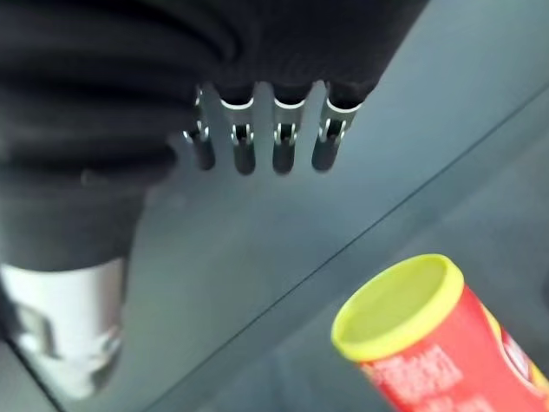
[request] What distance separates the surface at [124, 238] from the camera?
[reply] 67 millimeters
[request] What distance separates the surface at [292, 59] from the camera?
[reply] 68 millimeters
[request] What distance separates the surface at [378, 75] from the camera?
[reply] 78 millimeters
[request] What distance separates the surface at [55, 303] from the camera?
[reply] 66 millimeters
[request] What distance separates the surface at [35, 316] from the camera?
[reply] 66 millimeters
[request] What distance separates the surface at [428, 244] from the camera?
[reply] 302 millimeters
